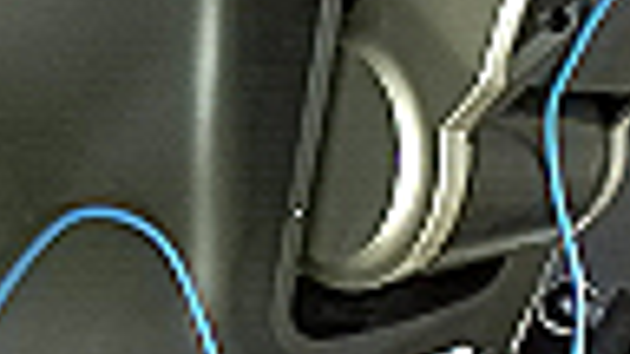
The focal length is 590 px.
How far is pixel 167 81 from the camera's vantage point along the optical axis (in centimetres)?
24.8

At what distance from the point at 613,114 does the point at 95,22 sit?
0.248 metres

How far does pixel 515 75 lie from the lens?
0.703 feet

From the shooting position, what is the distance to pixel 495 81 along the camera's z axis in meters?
0.214

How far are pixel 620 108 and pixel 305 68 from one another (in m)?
0.164

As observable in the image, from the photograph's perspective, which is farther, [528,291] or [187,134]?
[528,291]

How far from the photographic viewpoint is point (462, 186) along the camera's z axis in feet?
0.767

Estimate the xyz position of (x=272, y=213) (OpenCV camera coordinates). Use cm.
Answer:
(-1.9, 1.6, 26.6)

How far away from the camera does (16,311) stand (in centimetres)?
22.3

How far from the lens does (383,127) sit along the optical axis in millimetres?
238

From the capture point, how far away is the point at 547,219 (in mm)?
301

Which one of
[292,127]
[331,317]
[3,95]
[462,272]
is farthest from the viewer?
[462,272]

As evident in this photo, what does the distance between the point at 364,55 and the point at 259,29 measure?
0.047m

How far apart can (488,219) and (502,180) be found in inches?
0.75

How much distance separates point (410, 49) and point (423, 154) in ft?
0.139

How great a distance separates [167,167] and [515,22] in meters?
0.151

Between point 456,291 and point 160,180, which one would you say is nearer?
point 160,180

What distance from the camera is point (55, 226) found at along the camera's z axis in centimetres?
20.1

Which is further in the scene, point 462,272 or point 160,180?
point 462,272

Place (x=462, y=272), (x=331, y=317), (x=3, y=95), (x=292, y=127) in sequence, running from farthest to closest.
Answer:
(x=462, y=272) → (x=331, y=317) → (x=292, y=127) → (x=3, y=95)

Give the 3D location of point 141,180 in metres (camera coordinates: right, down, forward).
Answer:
(-0.074, 0.001, 0.248)

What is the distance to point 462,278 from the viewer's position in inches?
16.03

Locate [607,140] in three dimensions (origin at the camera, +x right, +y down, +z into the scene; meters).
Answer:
(0.153, -0.019, 0.309)
